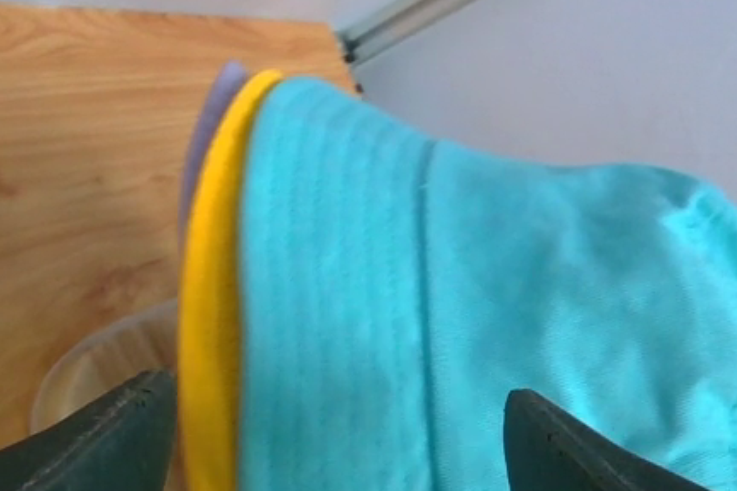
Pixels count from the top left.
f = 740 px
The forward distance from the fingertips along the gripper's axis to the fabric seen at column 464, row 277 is 4.4 cm.
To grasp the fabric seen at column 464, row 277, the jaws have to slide right.
